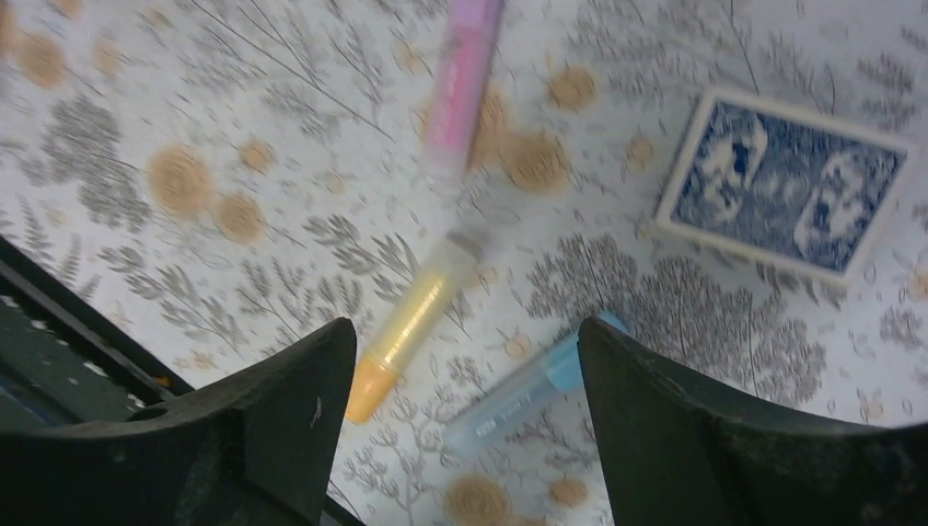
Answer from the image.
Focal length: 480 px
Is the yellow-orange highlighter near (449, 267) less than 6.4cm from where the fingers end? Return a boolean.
False

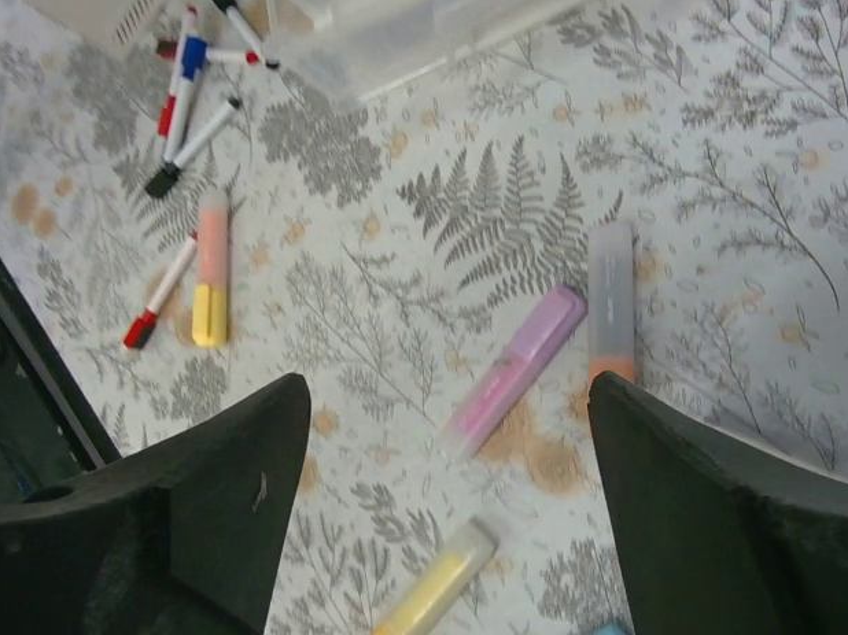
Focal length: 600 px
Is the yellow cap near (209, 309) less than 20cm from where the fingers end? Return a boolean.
False

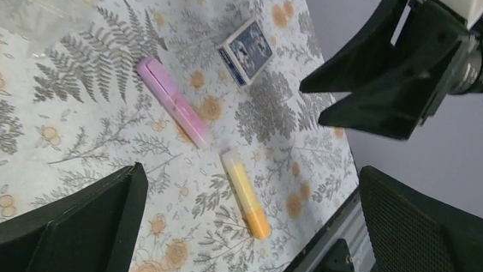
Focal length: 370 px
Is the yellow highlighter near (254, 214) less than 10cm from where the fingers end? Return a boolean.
False

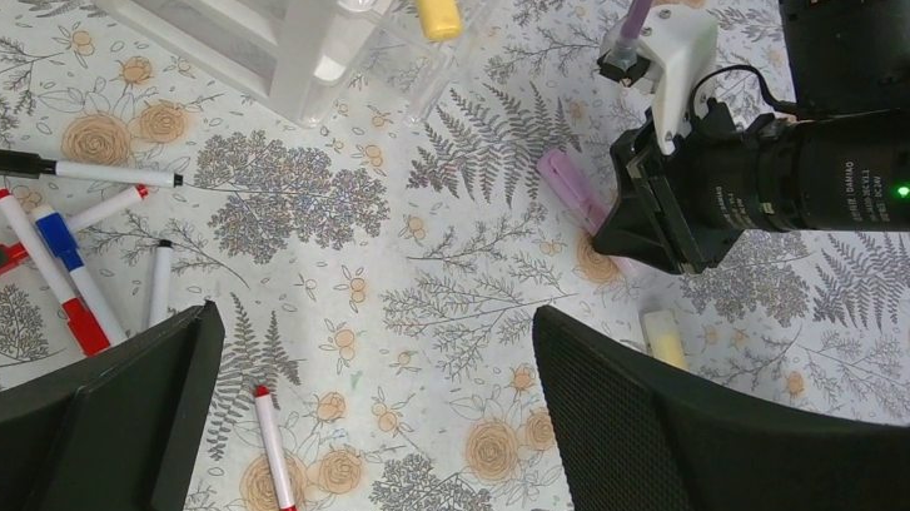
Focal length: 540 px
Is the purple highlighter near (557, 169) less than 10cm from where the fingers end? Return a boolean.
False

